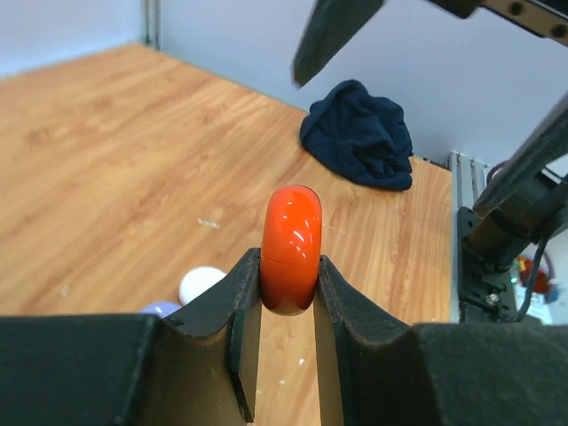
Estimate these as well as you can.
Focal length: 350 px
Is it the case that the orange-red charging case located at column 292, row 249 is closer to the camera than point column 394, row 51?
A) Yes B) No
A
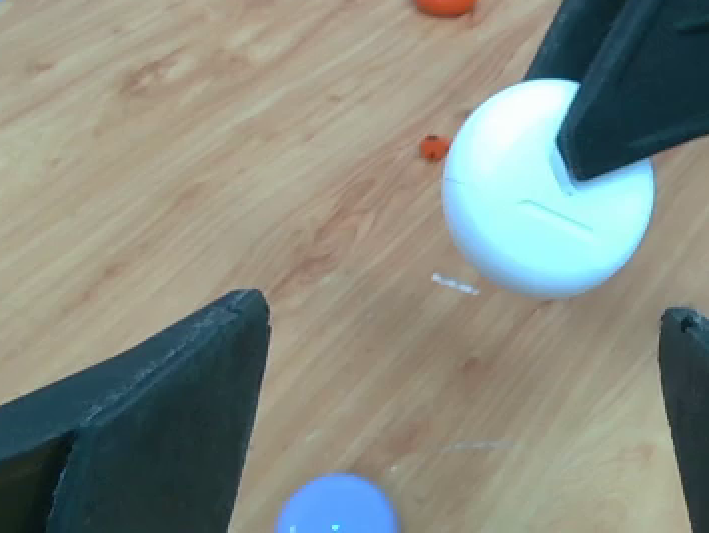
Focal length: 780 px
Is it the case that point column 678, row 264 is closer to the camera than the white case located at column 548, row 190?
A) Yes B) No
B
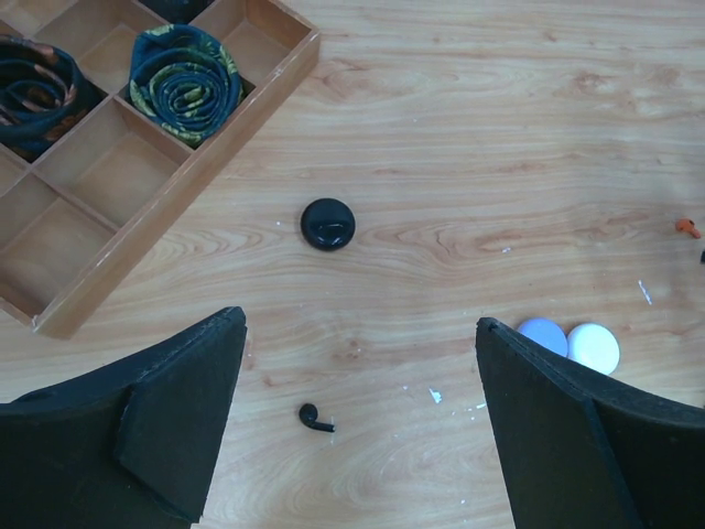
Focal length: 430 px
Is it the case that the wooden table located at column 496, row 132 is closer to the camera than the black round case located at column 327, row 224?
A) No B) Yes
A
